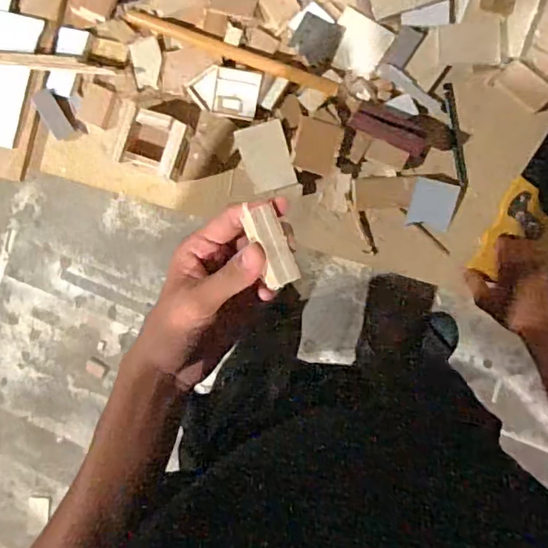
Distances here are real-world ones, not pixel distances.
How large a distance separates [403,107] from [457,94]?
8.3 centimetres

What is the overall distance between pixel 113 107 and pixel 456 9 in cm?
51.5

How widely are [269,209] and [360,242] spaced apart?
424 millimetres

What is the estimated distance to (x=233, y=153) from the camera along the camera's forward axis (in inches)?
27.91

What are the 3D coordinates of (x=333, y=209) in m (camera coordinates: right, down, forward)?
(0.080, -0.101, 0.734)

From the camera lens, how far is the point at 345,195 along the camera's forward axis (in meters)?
0.728

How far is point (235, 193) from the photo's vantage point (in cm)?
72.5

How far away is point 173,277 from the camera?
0.368m

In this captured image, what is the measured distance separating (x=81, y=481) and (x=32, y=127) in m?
0.510

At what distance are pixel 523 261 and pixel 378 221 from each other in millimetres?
177

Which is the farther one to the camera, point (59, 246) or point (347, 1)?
point (59, 246)

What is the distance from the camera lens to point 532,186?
717 mm

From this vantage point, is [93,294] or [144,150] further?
[93,294]

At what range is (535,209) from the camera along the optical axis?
71.9cm

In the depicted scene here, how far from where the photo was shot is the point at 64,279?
152.4cm

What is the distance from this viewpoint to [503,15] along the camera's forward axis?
700 millimetres

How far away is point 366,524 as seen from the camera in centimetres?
62.3

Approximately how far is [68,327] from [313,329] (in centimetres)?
74.6

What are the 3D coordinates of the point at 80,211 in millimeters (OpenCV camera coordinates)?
(-597, -202, 1487)

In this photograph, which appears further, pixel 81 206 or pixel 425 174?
pixel 81 206

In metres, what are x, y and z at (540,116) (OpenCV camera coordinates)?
(0.365, -0.228, 0.733)
